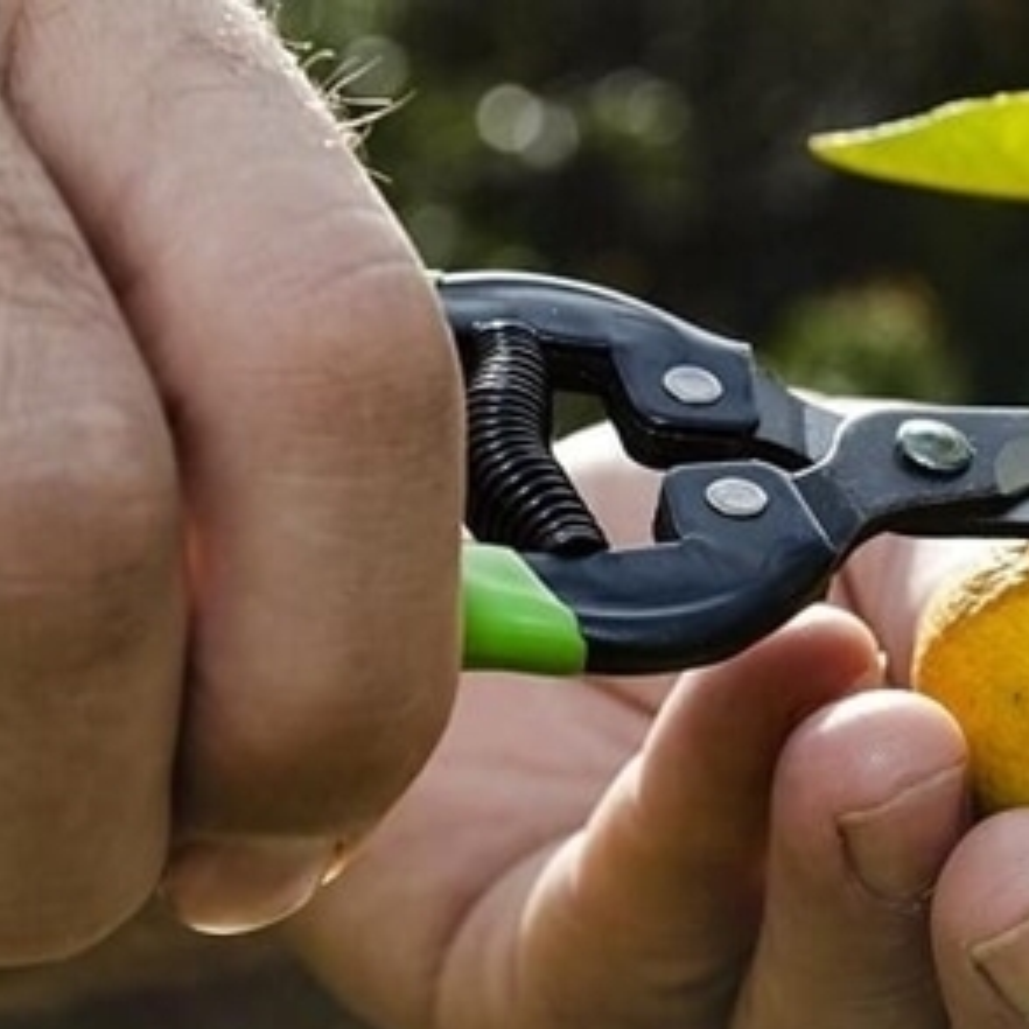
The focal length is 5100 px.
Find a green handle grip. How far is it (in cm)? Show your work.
Pixel: (516, 617)
Endpoints: (463, 547), (565, 673)
Size in the image = √((565 - 463)² + (673 - 547)²) = 162 px
Real size ≈ 2.0 cm
Depth = focal length × real size / size in the image = 5100 × 2.0 / 162 = 63.0 cm
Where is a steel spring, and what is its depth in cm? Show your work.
Pixel: (519, 449)
Endpoints: (491, 323), (544, 551)
Size in the image = √((544 - 491)² + (551 - 323)²) = 234 px
Real size ≈ 3.1 cm
Depth = focal length × real size / size in the image = 5100 × 3.1 / 234 = 67.6 cm
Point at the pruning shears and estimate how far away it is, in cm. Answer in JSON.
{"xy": [754, 484], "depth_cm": 68.5}
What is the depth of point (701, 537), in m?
0.671
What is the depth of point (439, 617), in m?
0.585
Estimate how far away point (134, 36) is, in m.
0.583
